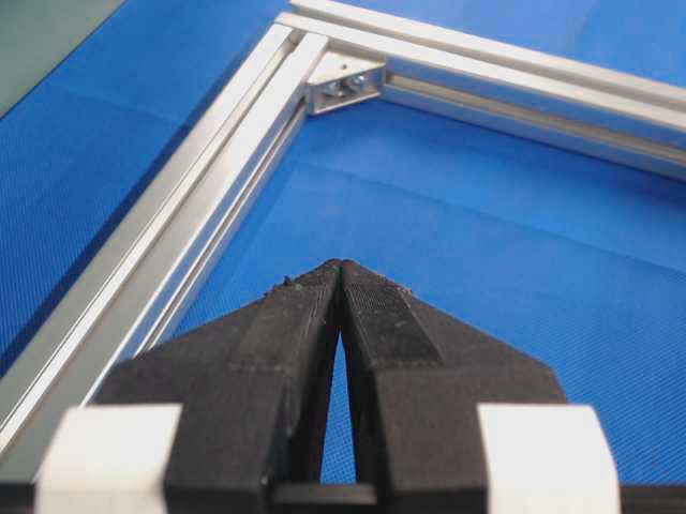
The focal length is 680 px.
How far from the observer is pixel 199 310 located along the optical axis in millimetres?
264

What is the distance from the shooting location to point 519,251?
0.287 metres

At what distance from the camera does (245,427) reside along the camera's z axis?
0.221ft

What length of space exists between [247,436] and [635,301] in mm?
244

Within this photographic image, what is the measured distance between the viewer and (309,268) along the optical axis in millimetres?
276

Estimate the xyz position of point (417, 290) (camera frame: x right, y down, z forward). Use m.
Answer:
(0.035, 0.015, 0.273)

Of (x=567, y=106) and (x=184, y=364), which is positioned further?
(x=567, y=106)

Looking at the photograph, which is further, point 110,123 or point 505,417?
point 110,123

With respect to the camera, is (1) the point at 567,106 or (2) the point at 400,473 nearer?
(2) the point at 400,473

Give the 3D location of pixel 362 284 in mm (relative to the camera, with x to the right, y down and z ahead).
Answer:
(6, 6, 125)

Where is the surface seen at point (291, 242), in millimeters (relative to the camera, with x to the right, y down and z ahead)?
(-17, -4, 286)

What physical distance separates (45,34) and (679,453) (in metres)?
0.363

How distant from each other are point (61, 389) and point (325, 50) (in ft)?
0.671

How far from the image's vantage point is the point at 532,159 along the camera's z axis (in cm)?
32.2

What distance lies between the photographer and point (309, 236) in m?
0.288

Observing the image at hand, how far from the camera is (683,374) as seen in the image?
0.827ft

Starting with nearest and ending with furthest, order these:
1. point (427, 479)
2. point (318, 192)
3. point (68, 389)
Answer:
point (427, 479), point (68, 389), point (318, 192)

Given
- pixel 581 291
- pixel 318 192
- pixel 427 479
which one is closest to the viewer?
pixel 427 479

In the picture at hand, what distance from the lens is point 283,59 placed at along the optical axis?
13.43 inches

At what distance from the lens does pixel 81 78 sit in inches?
13.80

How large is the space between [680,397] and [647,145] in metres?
0.123

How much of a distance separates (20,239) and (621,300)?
247 mm

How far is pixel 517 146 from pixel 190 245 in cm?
16.7
